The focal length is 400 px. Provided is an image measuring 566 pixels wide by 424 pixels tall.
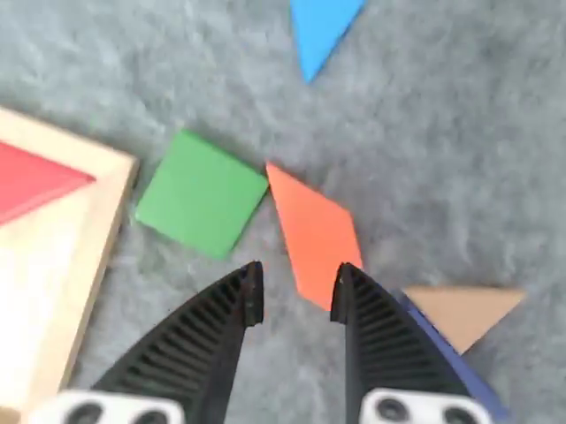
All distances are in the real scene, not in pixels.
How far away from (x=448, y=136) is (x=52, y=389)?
17.6 centimetres

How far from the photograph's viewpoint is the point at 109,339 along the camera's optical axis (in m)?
0.16

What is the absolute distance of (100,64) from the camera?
14.3cm

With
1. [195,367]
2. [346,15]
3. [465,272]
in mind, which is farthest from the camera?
[465,272]

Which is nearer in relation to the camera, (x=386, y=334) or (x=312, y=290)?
(x=386, y=334)

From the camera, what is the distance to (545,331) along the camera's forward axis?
6.46 inches

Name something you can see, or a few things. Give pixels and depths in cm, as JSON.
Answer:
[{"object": "blue triangle", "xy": [320, 28], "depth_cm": 13.6}, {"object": "orange parallelogram", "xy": [314, 231], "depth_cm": 14.8}, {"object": "green square", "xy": [202, 193], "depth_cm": 14.0}, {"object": "tan triangle", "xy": [462, 309], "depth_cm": 15.5}]

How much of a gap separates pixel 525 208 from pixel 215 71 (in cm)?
12.9

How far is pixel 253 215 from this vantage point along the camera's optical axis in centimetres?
15.2

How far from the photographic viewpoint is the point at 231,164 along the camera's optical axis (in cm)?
13.9

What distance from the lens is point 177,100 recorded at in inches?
5.73

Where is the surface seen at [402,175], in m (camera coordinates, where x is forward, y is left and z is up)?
(0.152, -0.043, 0.014)

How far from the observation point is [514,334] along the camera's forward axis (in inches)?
6.43

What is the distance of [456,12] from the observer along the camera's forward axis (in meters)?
0.14

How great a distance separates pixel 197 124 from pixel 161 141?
15mm

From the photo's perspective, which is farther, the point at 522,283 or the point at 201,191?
the point at 522,283

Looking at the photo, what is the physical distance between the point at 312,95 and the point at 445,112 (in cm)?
5.0

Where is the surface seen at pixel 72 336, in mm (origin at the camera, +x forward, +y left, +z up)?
(146, 79, -45)
